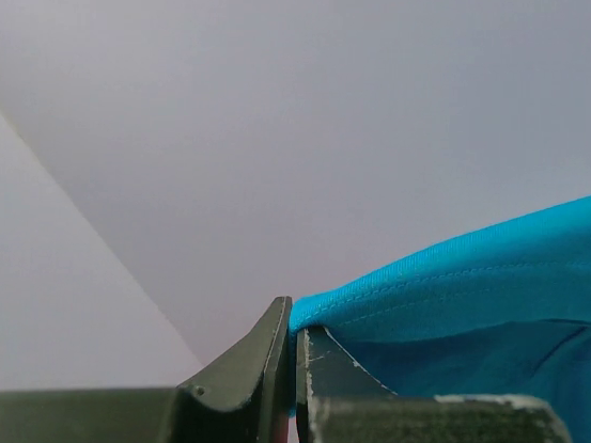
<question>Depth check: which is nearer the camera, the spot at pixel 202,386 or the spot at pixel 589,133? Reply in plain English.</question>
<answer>The spot at pixel 202,386 is nearer the lens.</answer>
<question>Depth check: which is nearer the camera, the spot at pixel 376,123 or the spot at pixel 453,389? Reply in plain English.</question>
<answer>The spot at pixel 453,389 is nearer the lens.</answer>
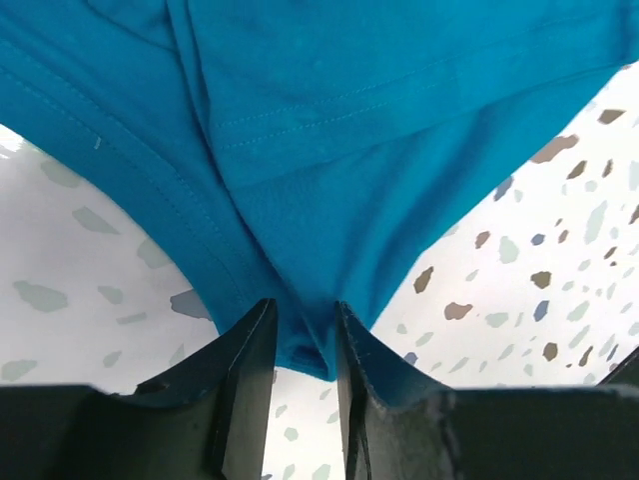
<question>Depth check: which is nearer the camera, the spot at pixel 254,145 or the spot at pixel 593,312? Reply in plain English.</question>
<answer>The spot at pixel 254,145 is nearer the lens.</answer>
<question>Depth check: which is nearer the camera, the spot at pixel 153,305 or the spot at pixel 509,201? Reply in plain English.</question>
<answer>The spot at pixel 153,305 is nearer the lens.</answer>
